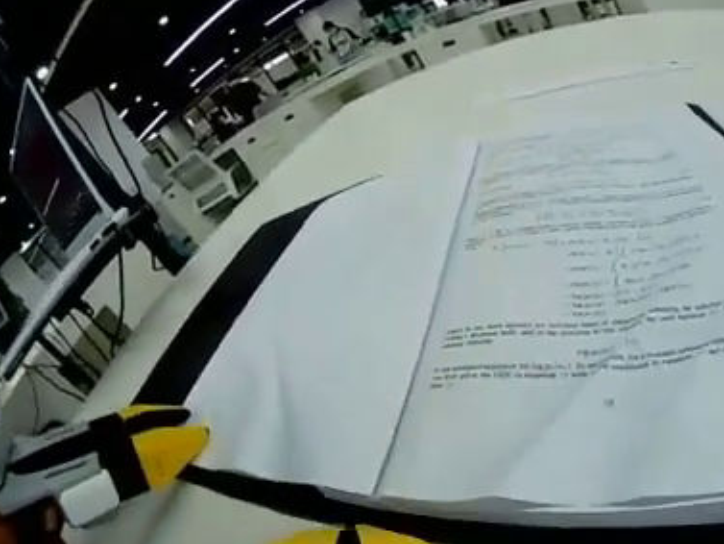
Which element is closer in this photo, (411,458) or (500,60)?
(411,458)

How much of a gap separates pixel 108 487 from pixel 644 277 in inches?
10.20

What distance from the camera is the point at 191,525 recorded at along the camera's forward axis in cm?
16.0

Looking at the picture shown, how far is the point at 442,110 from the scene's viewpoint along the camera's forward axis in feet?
1.69

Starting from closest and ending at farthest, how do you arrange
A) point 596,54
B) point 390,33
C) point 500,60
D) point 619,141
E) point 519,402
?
point 519,402, point 619,141, point 596,54, point 500,60, point 390,33

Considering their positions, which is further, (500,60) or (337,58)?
(337,58)

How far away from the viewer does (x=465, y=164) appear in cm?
30.2

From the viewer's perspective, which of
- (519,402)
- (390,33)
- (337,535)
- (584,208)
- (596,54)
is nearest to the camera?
(337,535)

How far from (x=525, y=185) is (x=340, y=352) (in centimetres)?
14.9

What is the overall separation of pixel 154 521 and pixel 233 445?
0.07 metres

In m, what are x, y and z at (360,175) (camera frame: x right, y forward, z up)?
(-0.001, 0.444, 0.107)

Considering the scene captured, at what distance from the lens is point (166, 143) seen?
5.34 meters

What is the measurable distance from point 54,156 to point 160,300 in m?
0.27

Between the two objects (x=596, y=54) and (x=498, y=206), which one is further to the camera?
(x=596, y=54)

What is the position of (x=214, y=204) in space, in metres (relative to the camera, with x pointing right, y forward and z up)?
(-1.197, 3.180, 0.592)

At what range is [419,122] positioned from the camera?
517 mm

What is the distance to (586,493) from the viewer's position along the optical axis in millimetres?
85

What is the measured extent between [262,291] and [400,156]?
211mm

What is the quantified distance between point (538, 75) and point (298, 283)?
1.390 ft

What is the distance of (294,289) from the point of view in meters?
0.29

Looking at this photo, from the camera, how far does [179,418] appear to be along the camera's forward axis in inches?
9.15

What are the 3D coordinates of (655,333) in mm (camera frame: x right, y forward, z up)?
(100, 111, -15)

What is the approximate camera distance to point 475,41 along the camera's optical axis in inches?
75.57
